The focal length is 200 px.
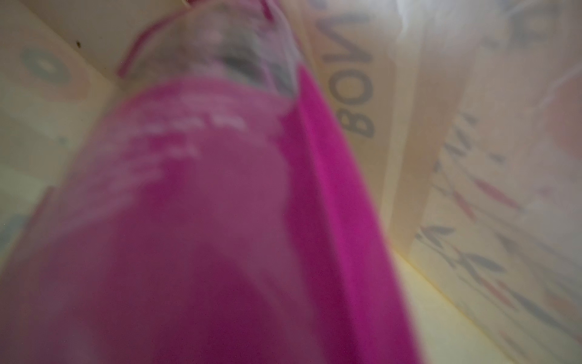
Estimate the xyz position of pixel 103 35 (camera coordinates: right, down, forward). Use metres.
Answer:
(-0.116, -0.085, 0.126)

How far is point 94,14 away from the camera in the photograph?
0.393 ft

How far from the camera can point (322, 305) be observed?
0.293ft

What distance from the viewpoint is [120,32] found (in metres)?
0.129

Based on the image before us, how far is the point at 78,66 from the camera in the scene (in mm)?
126

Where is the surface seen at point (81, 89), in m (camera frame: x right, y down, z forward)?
(-0.137, -0.057, 0.132)

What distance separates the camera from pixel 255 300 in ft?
0.251

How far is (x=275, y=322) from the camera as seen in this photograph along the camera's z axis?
0.074 meters

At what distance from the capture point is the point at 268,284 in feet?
0.261

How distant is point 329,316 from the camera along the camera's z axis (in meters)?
0.089

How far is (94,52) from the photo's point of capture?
0.127 metres
